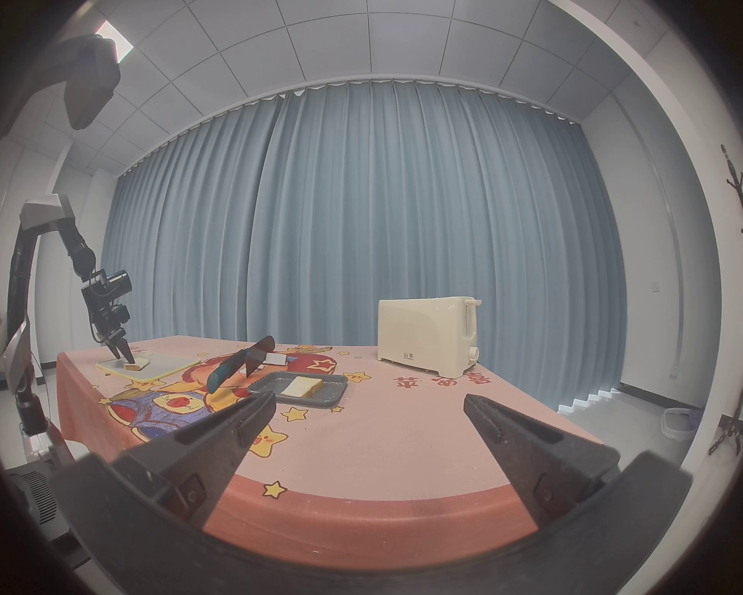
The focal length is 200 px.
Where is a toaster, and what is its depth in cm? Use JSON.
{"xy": [432, 333], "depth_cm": 39.7}
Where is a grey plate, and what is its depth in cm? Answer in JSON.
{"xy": [326, 397], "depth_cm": 29.3}
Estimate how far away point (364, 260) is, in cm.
120.0
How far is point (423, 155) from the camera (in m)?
1.205
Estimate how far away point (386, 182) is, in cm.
121.4
